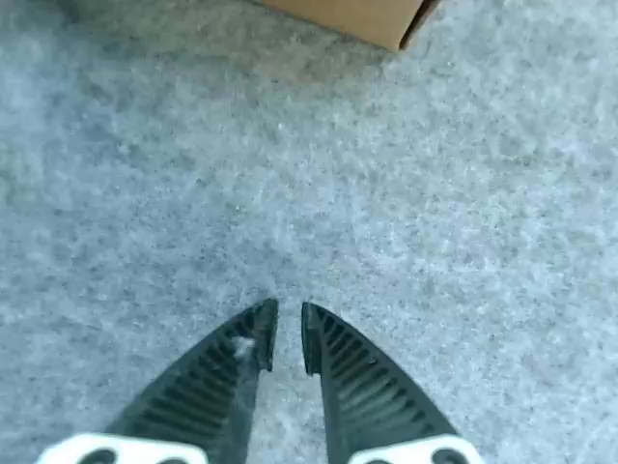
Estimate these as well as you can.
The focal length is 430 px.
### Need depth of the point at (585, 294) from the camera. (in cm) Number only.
14.4

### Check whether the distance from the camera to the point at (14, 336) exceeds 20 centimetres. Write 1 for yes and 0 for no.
0

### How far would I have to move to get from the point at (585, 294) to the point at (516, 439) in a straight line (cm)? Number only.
5.2

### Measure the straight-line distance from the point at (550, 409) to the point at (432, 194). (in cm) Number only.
7.8

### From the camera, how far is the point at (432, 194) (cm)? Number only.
14.2

